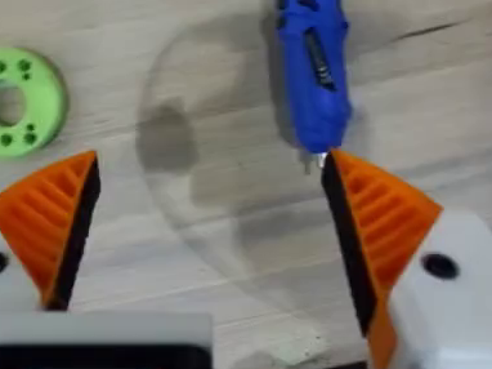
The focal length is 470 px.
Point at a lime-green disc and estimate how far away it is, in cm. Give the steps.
Position in the image: (12, 66)
Opposite edges: (8, 48), (8, 156)
Size in pixels = 156 - 48 = 108 px
True size ≈ 8.6 cm
Distance = focal length · true size / size in pixels = 470 · 8.6 / 108 = 37.4 cm
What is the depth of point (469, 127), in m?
0.402
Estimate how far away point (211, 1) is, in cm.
38.8
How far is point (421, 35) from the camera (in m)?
0.393
